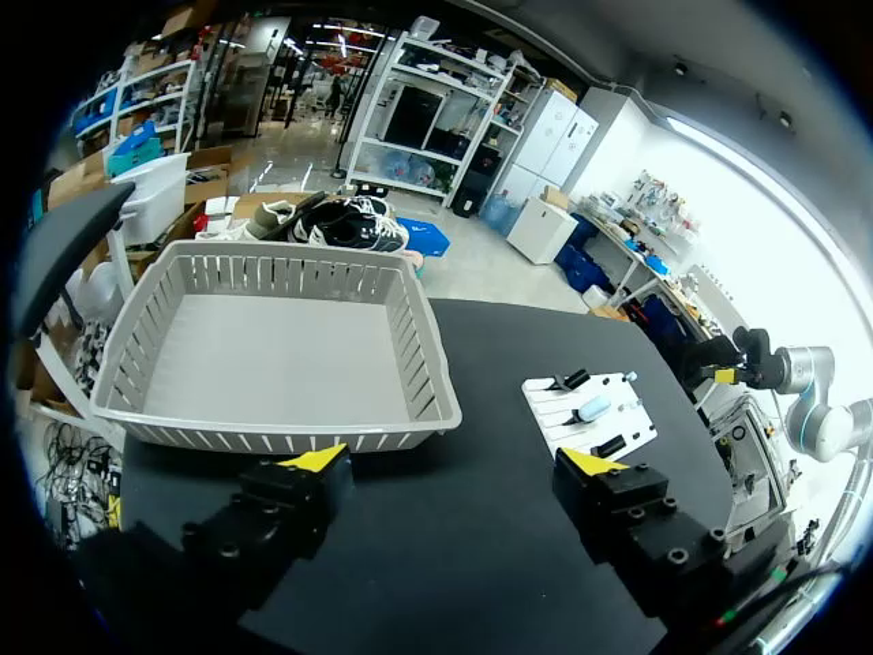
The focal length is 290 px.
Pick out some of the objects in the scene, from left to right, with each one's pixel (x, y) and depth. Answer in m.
1. gray plastic basket: [255, 347], 0.273 m
2. black sneaker: [368, 232], 0.589 m
3. cardboard box: [551, 195], 2.587 m
4. white cabinet: [568, 150], 2.733 m
5. light blue object: [595, 408], 0.354 m

